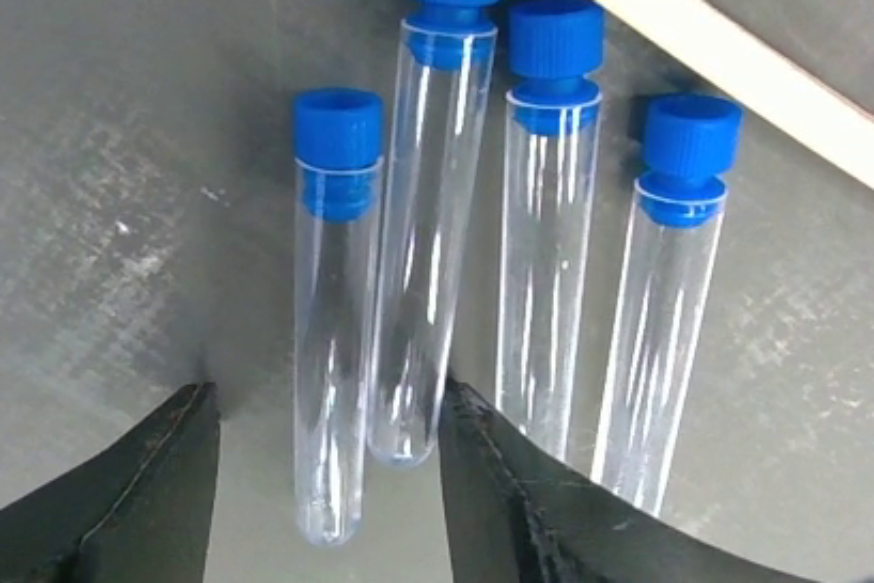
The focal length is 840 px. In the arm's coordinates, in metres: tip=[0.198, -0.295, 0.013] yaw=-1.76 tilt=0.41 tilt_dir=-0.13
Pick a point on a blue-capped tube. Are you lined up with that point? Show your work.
Blue-capped tube: pixel (689, 127)
Going straight down, the gripper lands at: (324, 399)
Offset right in the image ~ 0.051 m
Offset up in the image ~ 0.053 m
Image right, in the arm's axes = (cos(yaw), sin(yaw)) = (cos(-1.76), sin(-1.76)) = (-0.188, -0.982)
Image up, in the arm's axes = (-sin(yaw), cos(yaw)) = (0.982, -0.188)
Move = offset right * image right + offset up * image up = 0.051 * (-0.188, -0.982) + 0.053 * (0.982, -0.188) = (0.042, -0.060) m
Goal = tip + move = (0.198, -0.295) + (0.042, -0.060) = (0.240, -0.355) m
Distance to move = sqrt(0.042**2 + (-0.060)**2) = 0.073 m
Lined up (within 0.02 m)? 0.073 >= 0.02, so no
